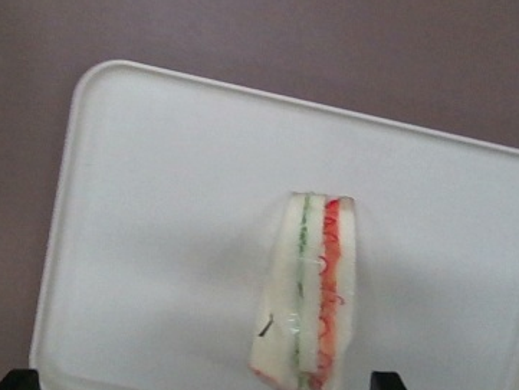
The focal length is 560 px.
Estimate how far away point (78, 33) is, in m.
0.401
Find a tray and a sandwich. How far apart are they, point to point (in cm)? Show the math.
Tray: at (154, 206), depth ≈ 41.7 cm
Sandwich: at (312, 294), depth ≈ 40.3 cm
Difference in the image plane ≈ 13.3 cm
Depth difference = 41.7 − 40.3 = 1.4 cm
Total distance = √(difference in the image plane² + depth difference²) = √(13.3² + 1.4²) = 13.4 cm
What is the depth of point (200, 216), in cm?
41.8
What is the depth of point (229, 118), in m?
0.408
